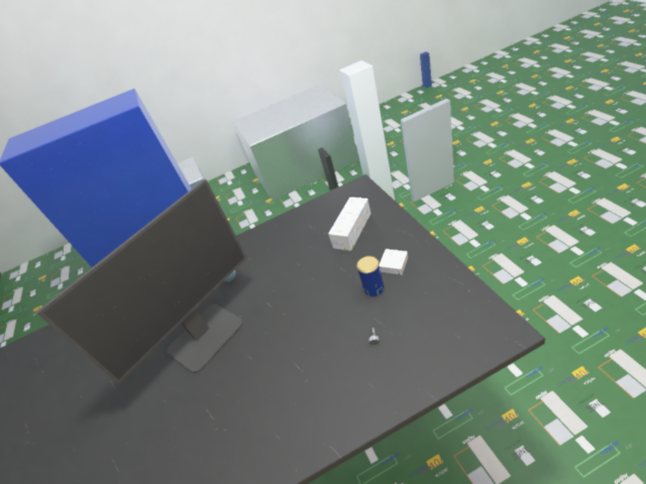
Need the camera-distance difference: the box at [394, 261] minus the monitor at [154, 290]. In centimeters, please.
20 centimetres
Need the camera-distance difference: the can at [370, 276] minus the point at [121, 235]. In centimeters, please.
-100 centimetres
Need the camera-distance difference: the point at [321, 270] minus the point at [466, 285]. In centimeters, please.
20 centimetres
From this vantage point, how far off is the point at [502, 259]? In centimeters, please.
249 centimetres
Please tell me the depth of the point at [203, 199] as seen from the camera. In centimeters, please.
122 centimetres
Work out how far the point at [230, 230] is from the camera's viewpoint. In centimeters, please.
133 centimetres
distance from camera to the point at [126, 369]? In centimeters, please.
117 centimetres
